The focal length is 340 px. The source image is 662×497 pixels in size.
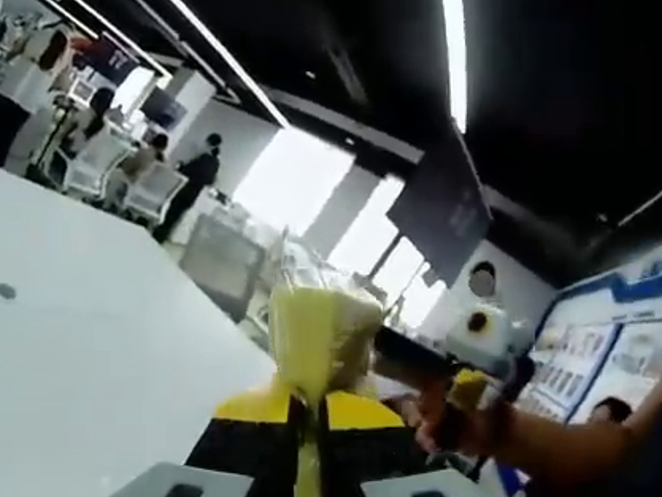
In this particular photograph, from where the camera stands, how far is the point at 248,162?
520.1 cm

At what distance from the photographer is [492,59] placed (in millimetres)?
1942

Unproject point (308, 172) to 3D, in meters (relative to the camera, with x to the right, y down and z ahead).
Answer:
(-0.329, -1.141, 4.967)

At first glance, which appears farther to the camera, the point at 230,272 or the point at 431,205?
the point at 230,272

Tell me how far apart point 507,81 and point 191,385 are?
2651 mm

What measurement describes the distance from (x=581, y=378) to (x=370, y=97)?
3488 millimetres

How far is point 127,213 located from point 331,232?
8.992ft

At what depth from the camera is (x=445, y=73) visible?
99.36 inches

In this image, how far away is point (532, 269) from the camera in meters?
3.707

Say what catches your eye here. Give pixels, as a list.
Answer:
- clear bag (319, 334)

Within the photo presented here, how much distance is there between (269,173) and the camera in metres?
5.079

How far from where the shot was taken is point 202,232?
56.32 inches

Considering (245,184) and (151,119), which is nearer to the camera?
(151,119)

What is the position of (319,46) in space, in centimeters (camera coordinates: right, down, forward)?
(-9.0, -209.4, 305.9)

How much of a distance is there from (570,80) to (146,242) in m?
2.581

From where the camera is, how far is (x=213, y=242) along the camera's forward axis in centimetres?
147.1

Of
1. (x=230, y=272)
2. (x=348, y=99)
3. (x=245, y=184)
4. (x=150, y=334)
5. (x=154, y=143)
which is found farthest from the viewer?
(x=245, y=184)

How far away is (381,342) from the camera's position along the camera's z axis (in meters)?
0.334
